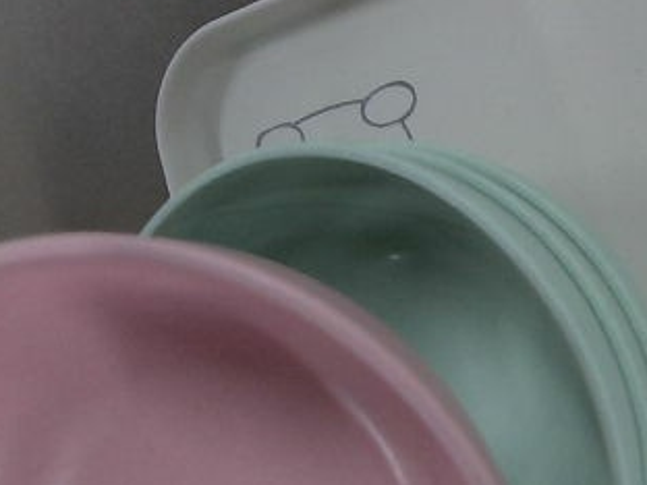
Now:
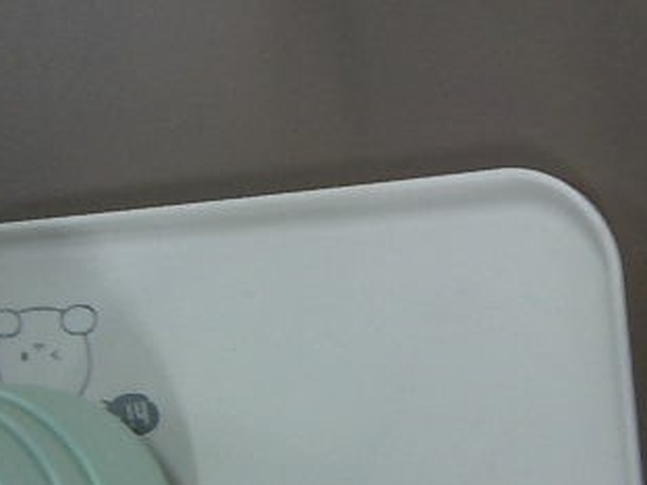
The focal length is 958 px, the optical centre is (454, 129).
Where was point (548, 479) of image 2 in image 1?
out of view
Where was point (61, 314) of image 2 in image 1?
[361, 105]
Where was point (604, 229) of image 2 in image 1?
out of view
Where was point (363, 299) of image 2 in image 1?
out of view
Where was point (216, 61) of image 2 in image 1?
out of view
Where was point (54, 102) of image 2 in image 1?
out of view
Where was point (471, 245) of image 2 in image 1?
out of view
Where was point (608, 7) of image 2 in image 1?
out of view
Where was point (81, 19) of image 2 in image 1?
out of view
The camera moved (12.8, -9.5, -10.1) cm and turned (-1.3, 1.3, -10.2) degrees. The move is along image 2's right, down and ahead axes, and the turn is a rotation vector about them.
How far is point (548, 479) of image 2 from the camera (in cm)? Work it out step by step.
Same point in image 1: out of view, so can't triangulate
Estimated depth ≈ 30.5 cm
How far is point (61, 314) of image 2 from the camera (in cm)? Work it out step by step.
Same point in image 1: (361, 105)
Lens distortion: small
Without the rotation = (361, 105) rotated by (1.3, -1.3, 10.2) degrees = (347, 65)
Disparity in x = 347 − 61 = 286 px
Pixels from centre = 347 − 454 = -107 px
Depth = (focal length × move right − pixels from centre × move ahead) ÷ disparity = (958 × 12.8 − (-107) × (-10.1)) ÷ 286 = (12262.4 − 1080.7) ÷ 286 = 11181.7 ÷ 286 = 39.1 cm
